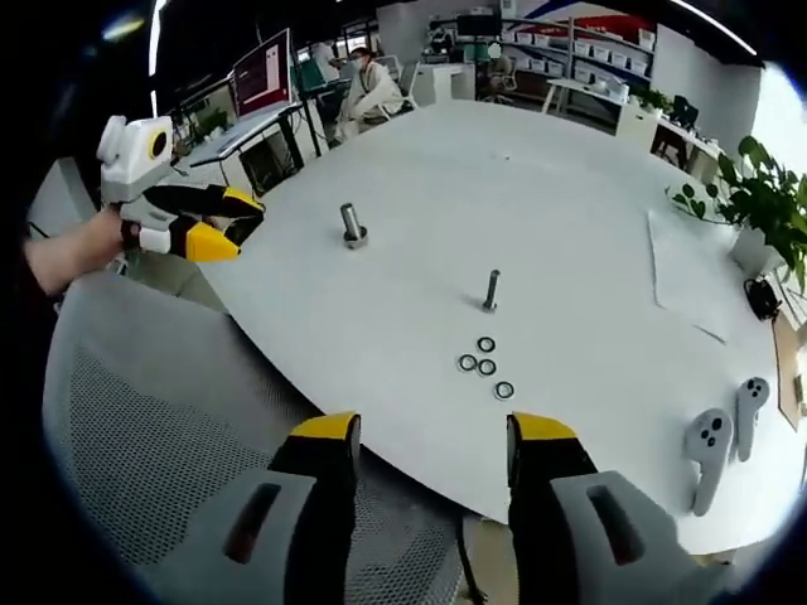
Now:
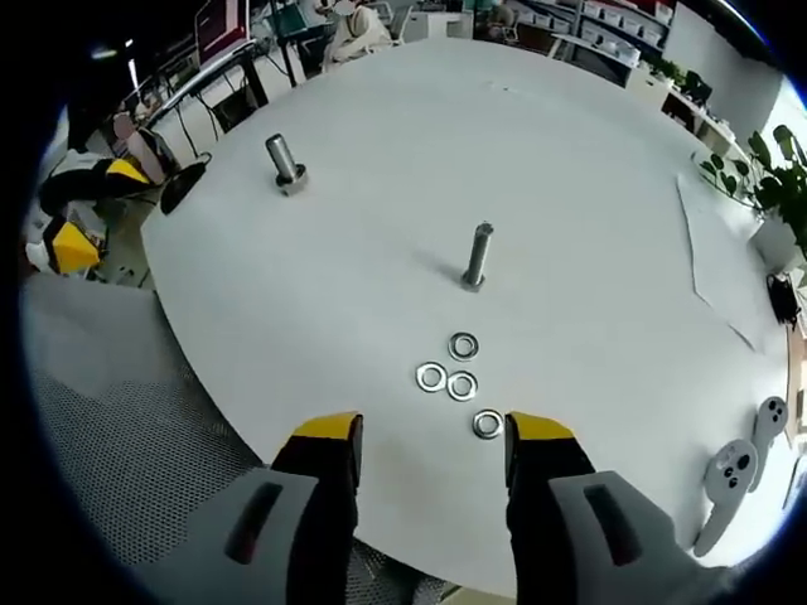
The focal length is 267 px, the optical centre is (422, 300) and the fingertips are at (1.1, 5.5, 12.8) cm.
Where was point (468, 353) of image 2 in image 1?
[489, 349]
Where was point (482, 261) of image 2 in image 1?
[494, 294]
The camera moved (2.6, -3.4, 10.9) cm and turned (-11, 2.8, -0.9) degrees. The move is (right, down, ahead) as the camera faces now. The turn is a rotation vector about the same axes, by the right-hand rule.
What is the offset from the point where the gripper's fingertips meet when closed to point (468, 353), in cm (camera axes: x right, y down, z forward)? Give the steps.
Match in image 1: (489, 349)
Lens distortion: small
Without the rotation = (489, 349) rotated by (11, -2.8, 0.9) degrees = (474, 298)
Disparity in y = 298 - 353 = -55 px
Pixels from centre = 298 - 300 = -2 px
Depth = (focal length × move down - pixels from centre × move ahead) / disparity = (267 × (-3.4) - (-2) × 10.9) / (-55) = (-907.8 - (-21.8)) / (-55) = -886 / (-55) = 16.1 cm
Right of the camera = (x - centre x) × depth / focal length = (468 - 422) × 16.1 / 267 = 2.8 cm
Down from the camera = (y - centre y) × depth / focal length = (353 - 300) × 16.1 / 267 = 3.2 cm
Offset = (right, down, depth) - fingertips = (2.8, 3.2, 16.1) - (1.1, 5.5, 12.8) = (1.7, -2.3, 3.3) cm
Is that point where the fingertips would close? no
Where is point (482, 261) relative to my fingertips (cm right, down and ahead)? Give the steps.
Match in image 1: (494, 294)
Lens distortion: small
Without the rotation = (494, 294) rotated by (11, -2.8, 0.9) degrees = (482, 243)
Disparity in y = 243 - 261 = -18 px
Pixels from centre = 243 - 300 = -57 px
Depth = (focal length × move down - pixels from centre × move ahead) / disparity = (267 × (-3.4) - (-57) × 10.9) / (-18) = (-907.8 - (-621.3)) / (-18) = -286.5 / (-18) = 15.9 cm
Right of the camera = (x - centre x) × depth / focal length = (482 - 422) × 15.9 / 267 = 3.6 cm
Down from the camera = (y - centre y) × depth / focal length = (261 - 300) × 15.9 / 267 = -2.3 cm
Offset = (right, down, depth) - fingertips = (3.6, -2.3, 15.9) - (1.1, 5.5, 12.8) = (2.5, -7.8, 3.1) cm
Is that point where the fingertips would close? no
